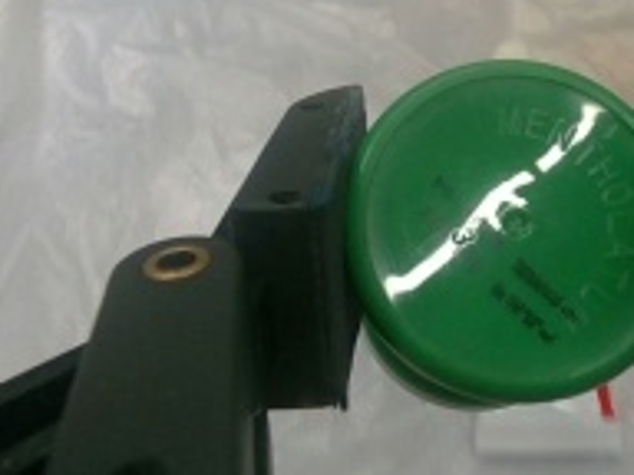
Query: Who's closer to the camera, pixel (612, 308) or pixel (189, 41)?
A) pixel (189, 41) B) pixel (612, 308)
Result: B)
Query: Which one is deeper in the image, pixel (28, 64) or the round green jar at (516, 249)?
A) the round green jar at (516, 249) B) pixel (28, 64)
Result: B)
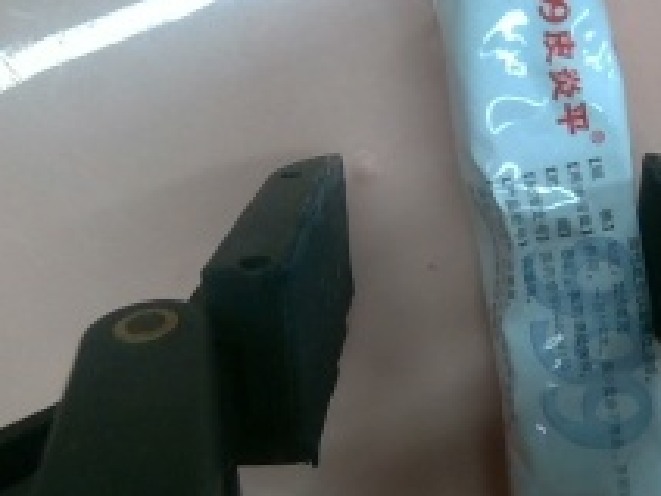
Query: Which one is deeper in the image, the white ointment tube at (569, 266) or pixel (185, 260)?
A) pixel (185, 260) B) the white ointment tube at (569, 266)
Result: A)
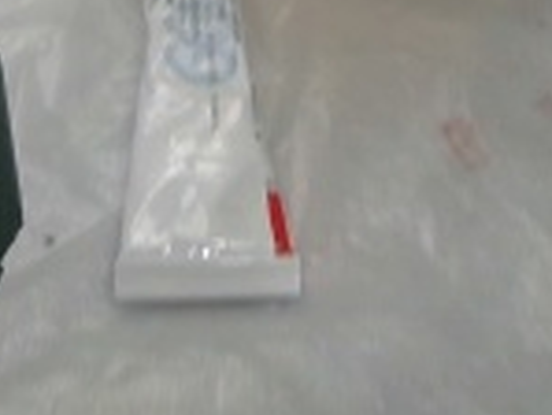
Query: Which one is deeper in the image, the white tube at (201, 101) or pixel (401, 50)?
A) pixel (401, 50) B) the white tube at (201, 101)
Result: A)
